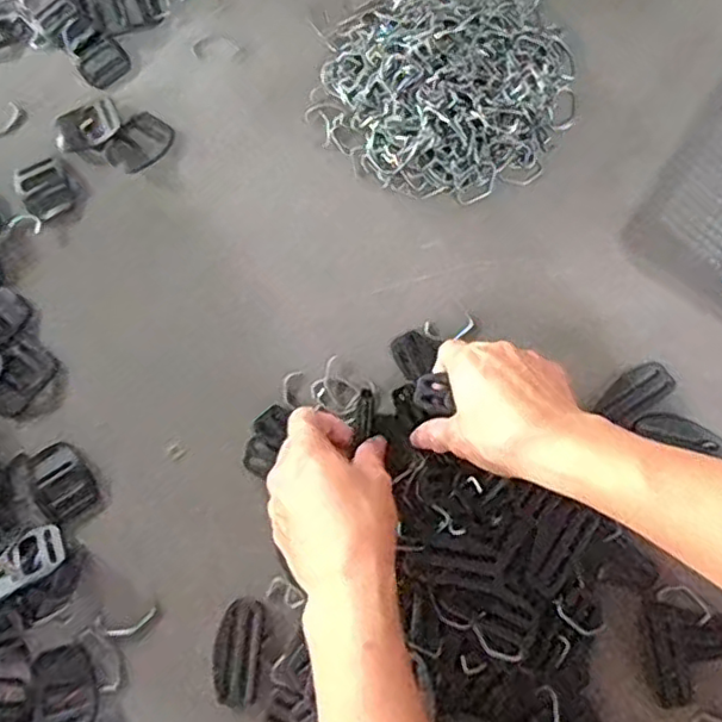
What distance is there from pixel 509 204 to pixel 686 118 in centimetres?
15.2

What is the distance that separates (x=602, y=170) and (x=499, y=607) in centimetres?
30.7

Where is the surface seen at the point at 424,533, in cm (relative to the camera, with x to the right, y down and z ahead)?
(4.0, 10.4, 45.8)

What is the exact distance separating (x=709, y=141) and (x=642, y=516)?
1.016 feet

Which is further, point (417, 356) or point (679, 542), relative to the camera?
point (417, 356)

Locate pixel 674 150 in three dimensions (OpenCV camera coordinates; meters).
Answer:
(0.233, -0.156, 0.502)

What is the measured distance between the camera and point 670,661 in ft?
1.501

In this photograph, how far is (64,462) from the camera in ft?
1.625

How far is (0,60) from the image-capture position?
1.770 feet

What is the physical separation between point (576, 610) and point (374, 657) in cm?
17.5

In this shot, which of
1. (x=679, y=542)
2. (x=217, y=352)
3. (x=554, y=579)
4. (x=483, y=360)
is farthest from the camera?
(x=217, y=352)

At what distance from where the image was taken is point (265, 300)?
50.5 centimetres

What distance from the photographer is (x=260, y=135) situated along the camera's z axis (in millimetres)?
519

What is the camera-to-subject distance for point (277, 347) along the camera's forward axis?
50.0cm

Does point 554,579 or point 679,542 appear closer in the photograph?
point 679,542

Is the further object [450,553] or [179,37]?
[179,37]

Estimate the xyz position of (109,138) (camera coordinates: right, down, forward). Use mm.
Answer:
(-184, -164, 523)

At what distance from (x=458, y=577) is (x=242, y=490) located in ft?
0.482

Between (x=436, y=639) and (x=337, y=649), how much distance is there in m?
0.127

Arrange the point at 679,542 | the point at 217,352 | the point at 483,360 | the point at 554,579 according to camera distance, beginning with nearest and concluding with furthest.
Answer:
the point at 679,542 → the point at 483,360 → the point at 554,579 → the point at 217,352

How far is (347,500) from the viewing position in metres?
0.382

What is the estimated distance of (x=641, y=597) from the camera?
457 mm

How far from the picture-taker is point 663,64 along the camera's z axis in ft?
1.659
